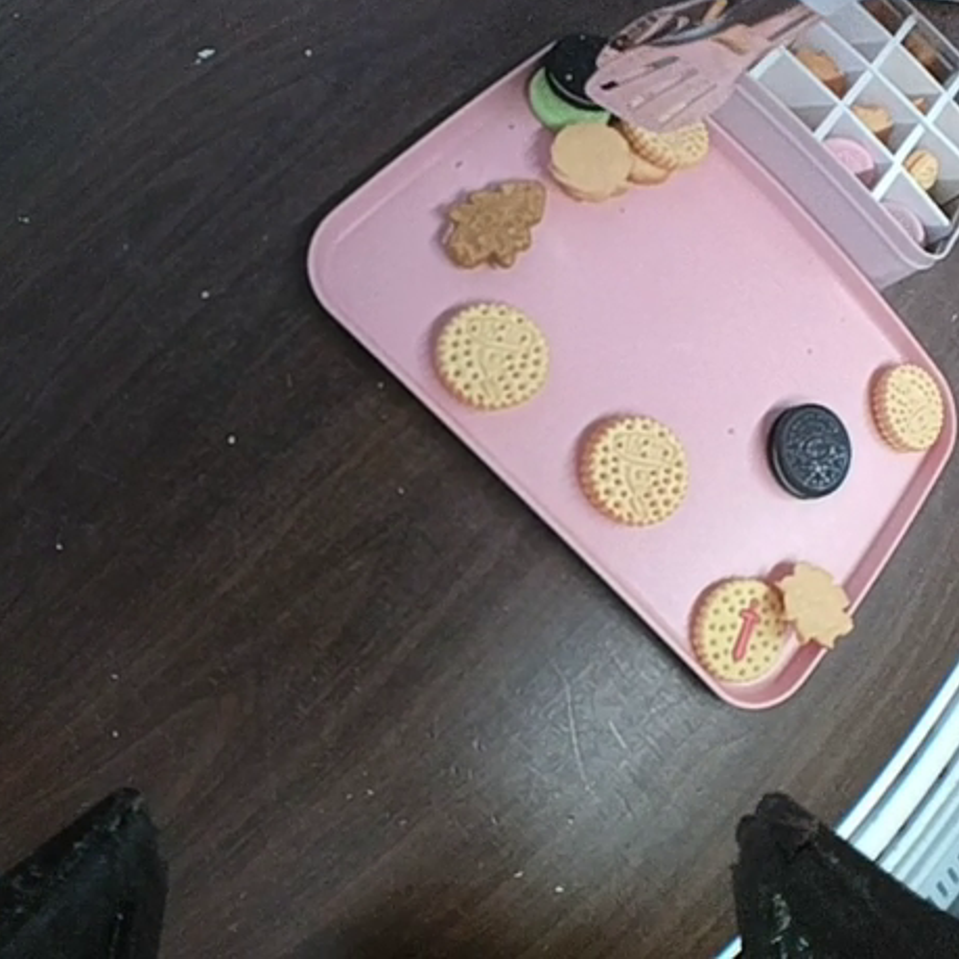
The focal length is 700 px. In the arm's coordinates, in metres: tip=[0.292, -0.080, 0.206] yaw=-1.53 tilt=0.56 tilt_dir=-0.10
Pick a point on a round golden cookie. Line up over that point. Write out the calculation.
Round golden cookie: at (492, 354)
Going straight down, the gripper lands at: (408, 666)
Error right in the image ≈ 0.034 m
Error up in the image ≈ 0.131 m
Image right, in the arm's axes = (cos(yaw), sin(yaw)) = (cos(-1.53), sin(-1.53)) = (0.041, -0.999)
Image up, in the arm's axes = (-sin(yaw), cos(yaw)) = (0.999, 0.041)
Move = error right × image right + error up × image up = 0.034 × (0.041, -0.999) + 0.131 × (0.999, 0.041) = (0.132, -0.029) m
New position = tip + move = (0.292, -0.080) + (0.132, -0.029) = (0.424, -0.109) m
Distance to move = √(0.132² + (-0.029)²) = 0.135 m
Lined up before the move (within 0.02 m)? 0.135 ≥ 0.02, so no
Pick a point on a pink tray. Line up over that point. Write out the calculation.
Pink tray: at (696, 306)
Going straight down, the gripper lands at: (408, 666)
Error right in the image ≈ 0.137 m
Error up in the image ≈ 0.165 m
Image right, in the arm's axes = (cos(yaw), sin(yaw)) = (cos(-1.53), sin(-1.53)) = (0.041, -0.999)
Image up, in the arm's axes = (-sin(yaw), cos(yaw)) = (0.999, 0.041)
Move = error right × image right + error up × image up = 0.137 × (0.041, -0.999) + 0.165 × (0.999, 0.041) = (0.170, -0.130) m
New position = tip + move = (0.292, -0.080) + (0.170, -0.130) = (0.462, -0.210) m
Distance to move = √(0.170² + (-0.130)²) = 0.214 m
Lined up before the move (within 0.02 m)? 0.214 ≥ 0.02, so no
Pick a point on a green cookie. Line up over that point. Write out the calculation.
Green cookie: at (552, 111)
Going straight down, the gripper lands at: (408, 666)
Error right in the image ≈ 0.068 m
Error up in the image ≈ 0.261 m
Image right, in the arm's axes = (cos(yaw), sin(yaw)) = (cos(-1.53), sin(-1.53)) = (0.041, -0.999)
Image up, in the arm's axes = (-sin(yaw), cos(yaw)) = (0.999, 0.041)
Move = error right × image right + error up × image up = 0.068 × (0.041, -0.999) + 0.261 × (0.999, 0.041) = (0.264, -0.057) m
New position = tip + move = (0.292, -0.080) + (0.264, -0.057) = (0.556, -0.137) m
Distance to move = √(0.264² + (-0.057)²) = 0.270 m
Lined up before the move (within 0.02 m)? 0.270 ≥ 0.02, so no
